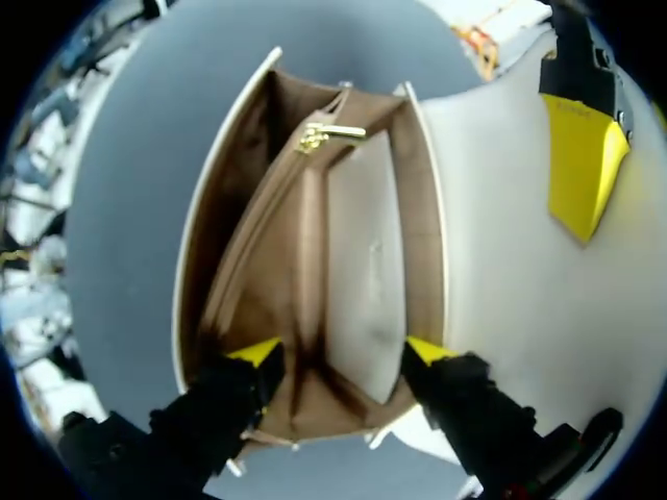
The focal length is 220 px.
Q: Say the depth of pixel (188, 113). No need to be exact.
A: Roughly 0.14 meters from the viewpoint.
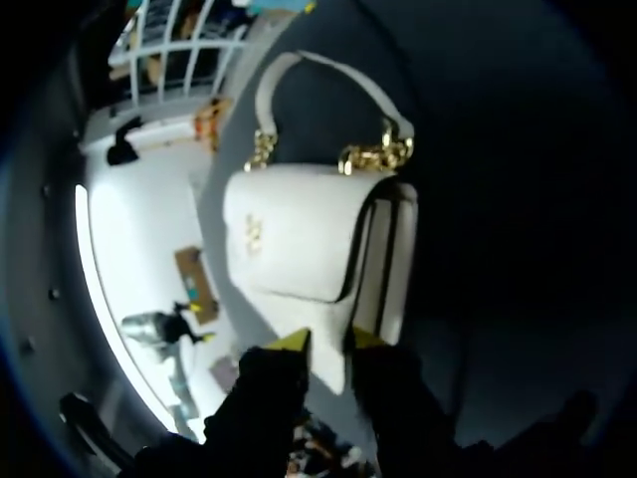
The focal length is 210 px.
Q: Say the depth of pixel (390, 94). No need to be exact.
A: Roughly 0.10 meters from the viewpoint.
